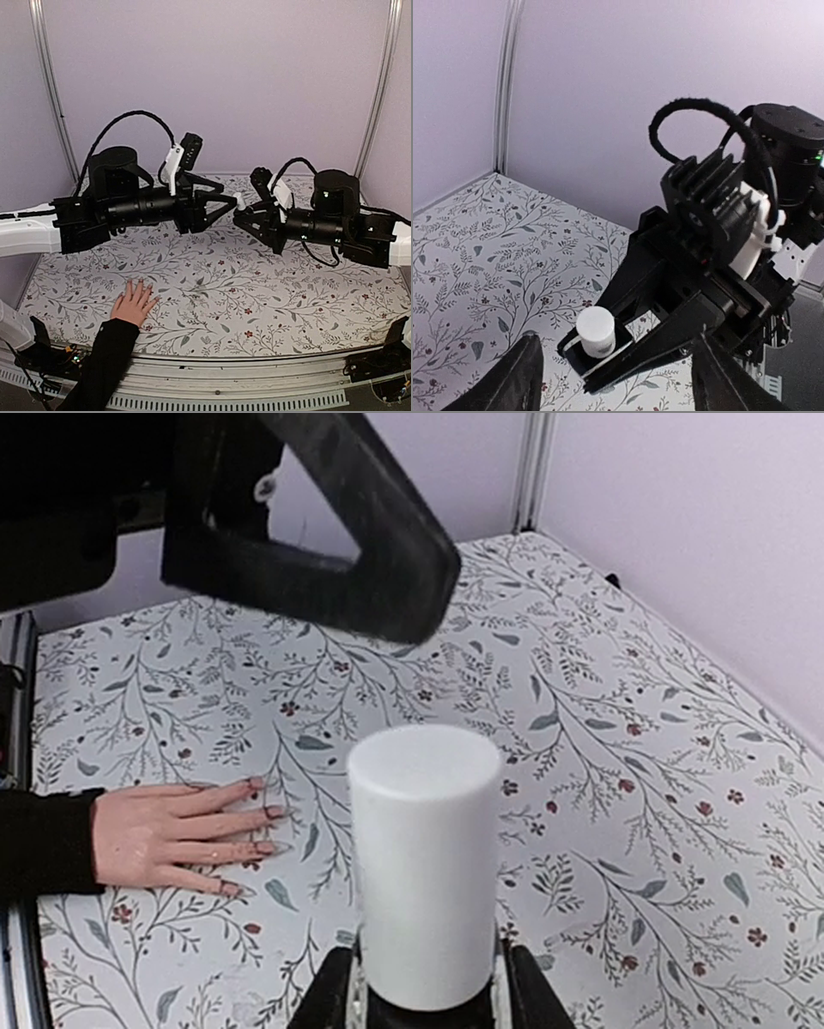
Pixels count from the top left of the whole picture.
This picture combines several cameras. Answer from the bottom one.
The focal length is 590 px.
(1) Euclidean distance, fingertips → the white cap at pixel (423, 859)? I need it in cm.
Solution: 5.4 cm
